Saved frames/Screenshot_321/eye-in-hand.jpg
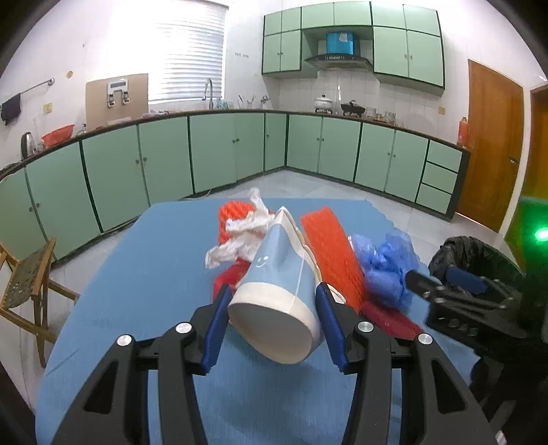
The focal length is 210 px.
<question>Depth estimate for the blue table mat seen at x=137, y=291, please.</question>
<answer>23.2 cm</answer>
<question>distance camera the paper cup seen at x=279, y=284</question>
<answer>9.5 cm</answer>
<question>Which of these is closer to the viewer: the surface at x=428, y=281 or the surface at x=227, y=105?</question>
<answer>The surface at x=428, y=281</answer>
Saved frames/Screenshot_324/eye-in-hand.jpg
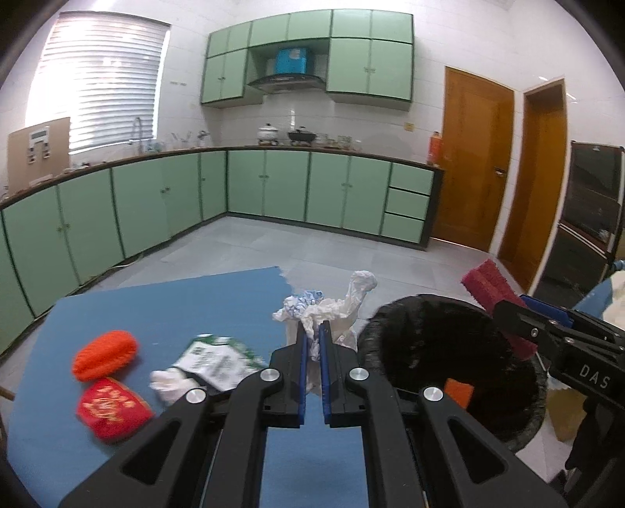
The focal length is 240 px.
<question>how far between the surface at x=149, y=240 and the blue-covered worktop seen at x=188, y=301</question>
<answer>156.3 cm</answer>
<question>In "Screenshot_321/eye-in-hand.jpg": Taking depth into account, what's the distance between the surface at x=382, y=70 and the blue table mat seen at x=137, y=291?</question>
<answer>241.8 cm</answer>
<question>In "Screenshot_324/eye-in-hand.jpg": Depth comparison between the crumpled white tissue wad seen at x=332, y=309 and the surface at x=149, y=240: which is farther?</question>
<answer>The surface at x=149, y=240</answer>
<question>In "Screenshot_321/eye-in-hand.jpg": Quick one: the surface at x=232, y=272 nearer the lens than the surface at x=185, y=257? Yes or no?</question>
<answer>Yes</answer>
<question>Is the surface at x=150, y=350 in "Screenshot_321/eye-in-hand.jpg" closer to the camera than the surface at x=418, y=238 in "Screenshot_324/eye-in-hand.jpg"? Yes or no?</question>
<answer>Yes</answer>
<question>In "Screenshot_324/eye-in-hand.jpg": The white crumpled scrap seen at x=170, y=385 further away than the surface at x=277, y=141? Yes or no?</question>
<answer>No</answer>
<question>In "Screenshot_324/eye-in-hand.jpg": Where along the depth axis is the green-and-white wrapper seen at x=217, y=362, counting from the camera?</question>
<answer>23.6 cm</answer>
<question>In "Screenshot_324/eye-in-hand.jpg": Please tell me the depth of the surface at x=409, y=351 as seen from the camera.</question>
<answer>41.1 cm</answer>
